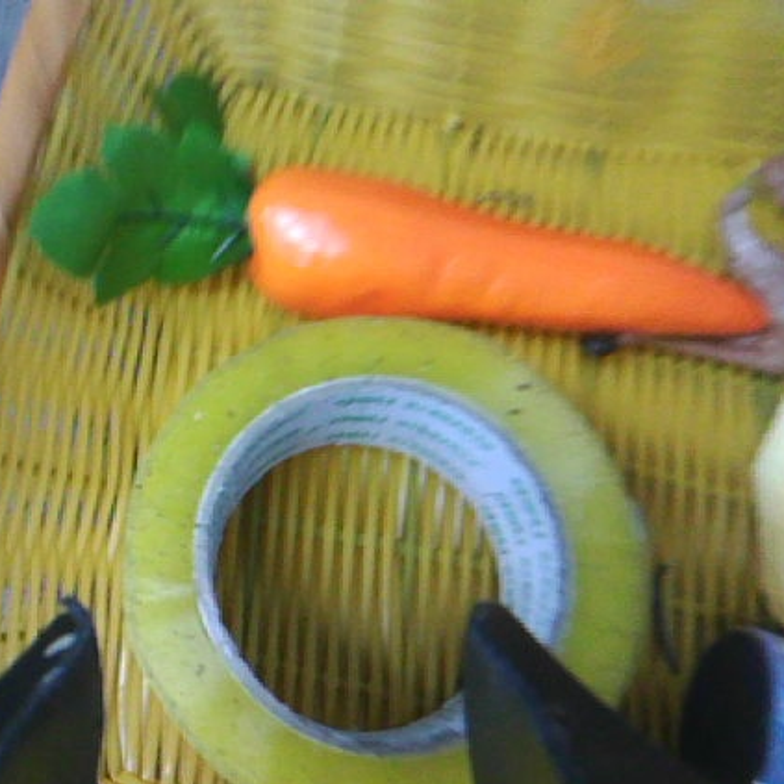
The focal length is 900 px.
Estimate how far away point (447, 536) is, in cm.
25.1
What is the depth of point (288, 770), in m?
0.186
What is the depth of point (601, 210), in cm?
28.1
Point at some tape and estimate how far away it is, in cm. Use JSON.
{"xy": [427, 390], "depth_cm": 21.3}
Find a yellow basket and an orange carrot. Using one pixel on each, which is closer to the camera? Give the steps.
Yellow basket: pixel (592, 115), depth ≈ 28.3 cm
Orange carrot: pixel (345, 245), depth ≈ 23.9 cm
Comparison: 23.9 < 28.3
Closer: orange carrot
